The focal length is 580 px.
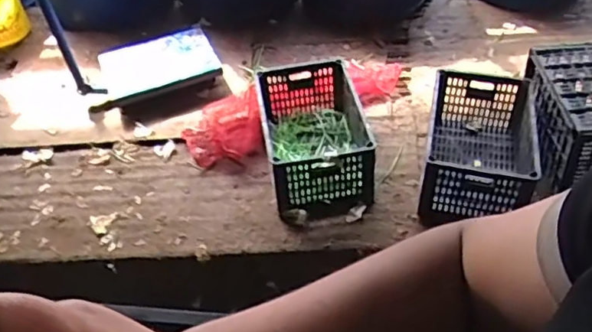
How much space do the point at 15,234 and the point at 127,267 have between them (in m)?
0.363

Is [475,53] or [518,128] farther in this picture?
[475,53]

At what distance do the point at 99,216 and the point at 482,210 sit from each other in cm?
109.8

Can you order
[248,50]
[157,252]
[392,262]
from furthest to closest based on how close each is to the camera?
[248,50] > [157,252] > [392,262]

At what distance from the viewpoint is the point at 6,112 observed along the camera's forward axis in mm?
2104

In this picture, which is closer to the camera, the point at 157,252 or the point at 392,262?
the point at 392,262

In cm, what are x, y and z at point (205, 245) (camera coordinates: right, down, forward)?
(-24.9, 22.0, 163.6)

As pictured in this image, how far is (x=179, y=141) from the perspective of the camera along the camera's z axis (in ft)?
6.287

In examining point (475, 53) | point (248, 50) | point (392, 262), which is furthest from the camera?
point (248, 50)

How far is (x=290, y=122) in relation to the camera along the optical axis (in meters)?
1.881

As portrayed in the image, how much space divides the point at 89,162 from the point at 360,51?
3.353 ft

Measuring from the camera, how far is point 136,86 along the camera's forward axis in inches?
83.58

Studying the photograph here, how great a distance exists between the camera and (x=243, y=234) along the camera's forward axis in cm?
164.8

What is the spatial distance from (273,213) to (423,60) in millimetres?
830

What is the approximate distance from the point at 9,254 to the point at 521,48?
1756 mm

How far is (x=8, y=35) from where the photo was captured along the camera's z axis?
2.351m

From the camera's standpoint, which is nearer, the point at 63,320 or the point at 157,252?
the point at 63,320

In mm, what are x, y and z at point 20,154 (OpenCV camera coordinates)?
(-906, -38, 1962)

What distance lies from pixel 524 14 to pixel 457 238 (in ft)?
6.542

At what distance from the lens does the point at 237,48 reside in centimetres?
225.8

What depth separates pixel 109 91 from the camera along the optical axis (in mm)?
2072

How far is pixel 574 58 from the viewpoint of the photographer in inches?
60.03

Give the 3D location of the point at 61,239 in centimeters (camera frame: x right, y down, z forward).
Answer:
(-66.6, 20.9, 170.2)
